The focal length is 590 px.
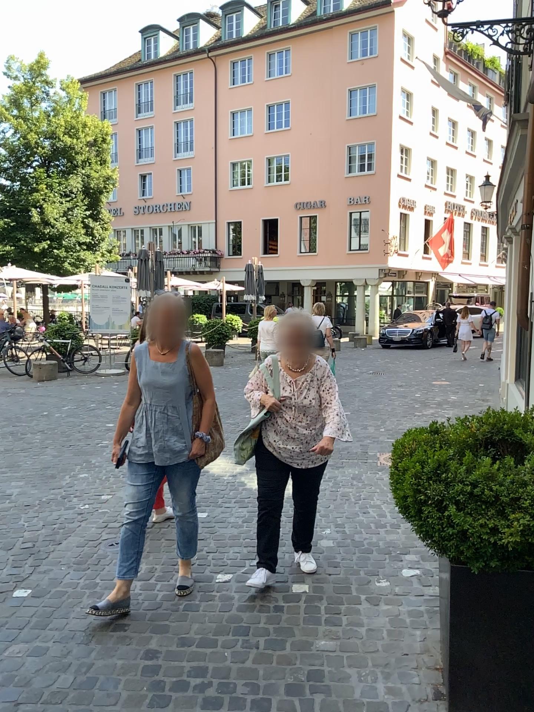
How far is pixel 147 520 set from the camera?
326 cm

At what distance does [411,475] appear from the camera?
7.59ft

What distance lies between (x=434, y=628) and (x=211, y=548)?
4.99 ft

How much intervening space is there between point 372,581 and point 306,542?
0.43 m

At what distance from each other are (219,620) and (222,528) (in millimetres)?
1233

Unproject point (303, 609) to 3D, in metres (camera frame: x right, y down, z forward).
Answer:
(0.18, 1.31, 3.05)

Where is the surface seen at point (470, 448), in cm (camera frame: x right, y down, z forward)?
(77, 36, 225)

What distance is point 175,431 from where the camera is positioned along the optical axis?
3105 mm

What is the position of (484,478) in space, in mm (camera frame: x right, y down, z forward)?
(757, 437, 2078)

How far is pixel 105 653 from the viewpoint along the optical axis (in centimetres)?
269

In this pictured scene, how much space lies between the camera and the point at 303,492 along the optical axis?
3418 mm

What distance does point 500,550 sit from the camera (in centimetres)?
212

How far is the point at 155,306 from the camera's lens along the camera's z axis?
10.0 ft

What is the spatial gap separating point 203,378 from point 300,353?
1.85 ft

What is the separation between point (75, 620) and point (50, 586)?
453 millimetres

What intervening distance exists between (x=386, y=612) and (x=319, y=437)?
961 millimetres

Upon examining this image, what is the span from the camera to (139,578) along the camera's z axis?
3396mm

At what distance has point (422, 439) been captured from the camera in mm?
2389
